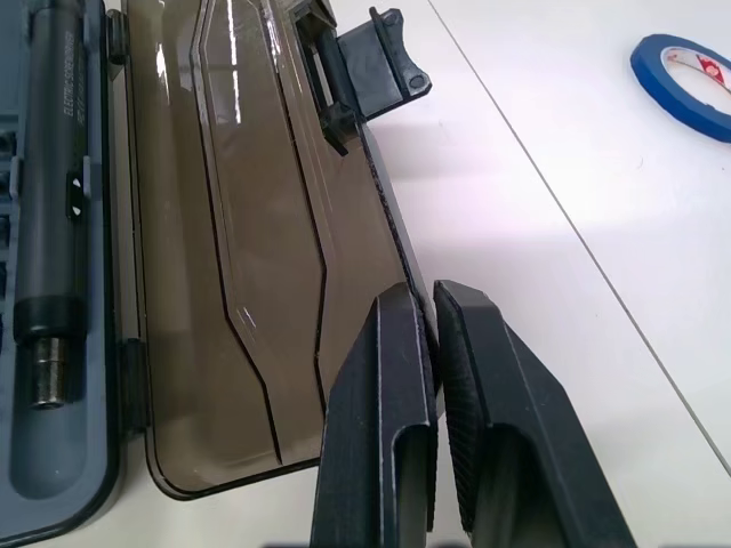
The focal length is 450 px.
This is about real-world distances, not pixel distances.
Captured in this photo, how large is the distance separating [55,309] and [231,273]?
0.05 metres

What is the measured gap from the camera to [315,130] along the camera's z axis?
14.0 cm

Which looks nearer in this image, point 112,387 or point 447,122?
point 112,387

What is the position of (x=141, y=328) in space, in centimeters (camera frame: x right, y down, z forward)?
(-7.2, 1.8, 14.7)

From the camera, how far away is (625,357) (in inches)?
7.81

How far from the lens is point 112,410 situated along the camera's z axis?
127mm

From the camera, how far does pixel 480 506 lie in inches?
2.58

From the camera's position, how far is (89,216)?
151 mm

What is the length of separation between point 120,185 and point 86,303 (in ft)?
0.18

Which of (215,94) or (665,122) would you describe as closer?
(215,94)

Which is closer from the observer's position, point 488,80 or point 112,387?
point 112,387

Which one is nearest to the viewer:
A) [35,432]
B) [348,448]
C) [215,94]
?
[348,448]

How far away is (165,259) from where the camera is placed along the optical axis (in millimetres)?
156

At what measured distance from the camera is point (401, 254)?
112 millimetres

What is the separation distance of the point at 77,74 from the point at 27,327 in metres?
0.10

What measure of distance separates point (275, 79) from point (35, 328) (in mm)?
108

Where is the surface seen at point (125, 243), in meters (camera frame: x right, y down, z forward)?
(-0.084, -0.011, 0.160)

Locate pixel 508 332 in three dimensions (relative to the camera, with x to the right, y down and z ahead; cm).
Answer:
(2.4, 1.0, 7.3)

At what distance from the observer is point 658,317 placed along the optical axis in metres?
0.22

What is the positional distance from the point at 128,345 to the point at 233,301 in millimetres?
35

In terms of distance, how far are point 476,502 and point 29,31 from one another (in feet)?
0.74

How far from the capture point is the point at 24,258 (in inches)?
5.26

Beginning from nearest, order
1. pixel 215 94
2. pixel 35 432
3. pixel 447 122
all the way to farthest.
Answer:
pixel 35 432 → pixel 215 94 → pixel 447 122
